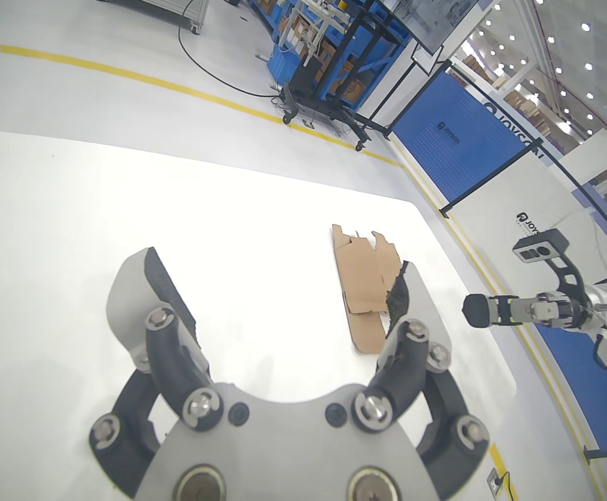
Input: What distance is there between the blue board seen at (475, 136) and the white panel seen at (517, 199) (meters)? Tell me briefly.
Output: Looks like 0.86 meters.
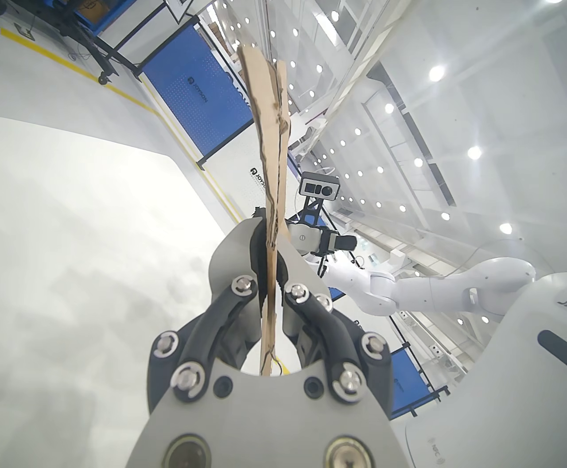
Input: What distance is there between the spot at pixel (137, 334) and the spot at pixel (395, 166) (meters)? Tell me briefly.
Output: Looks like 6.07 meters.
